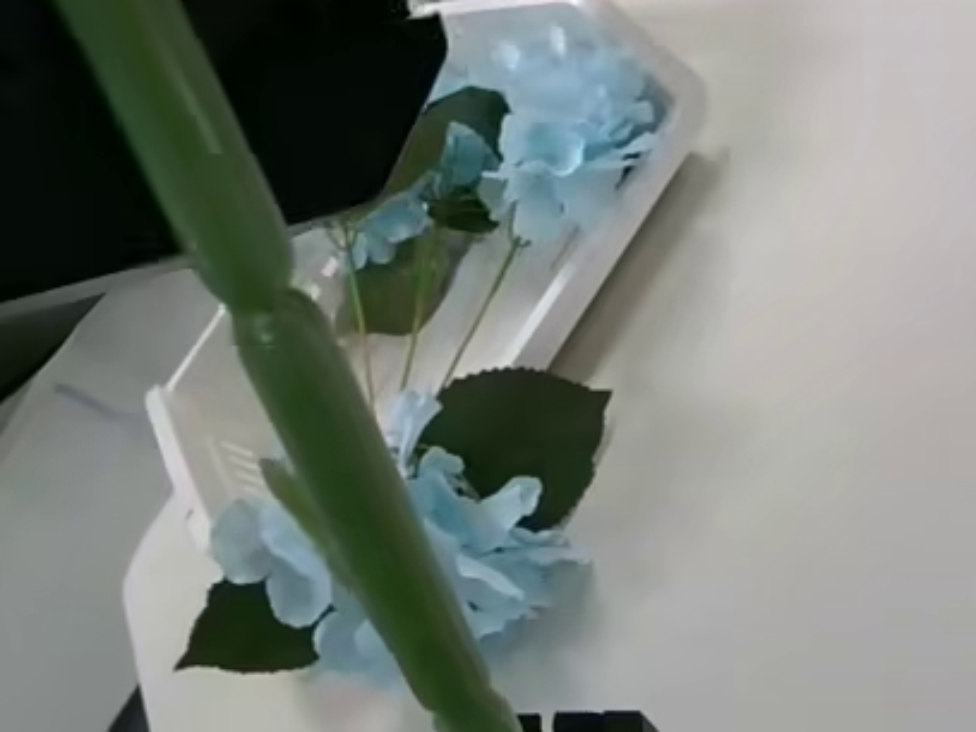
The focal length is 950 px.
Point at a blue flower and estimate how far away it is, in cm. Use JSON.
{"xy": [267, 543], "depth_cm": 39.9}
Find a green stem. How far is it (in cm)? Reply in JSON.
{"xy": [499, 282], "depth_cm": 63.2}
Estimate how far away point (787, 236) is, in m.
0.466
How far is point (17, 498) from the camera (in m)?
2.207
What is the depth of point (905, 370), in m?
0.374
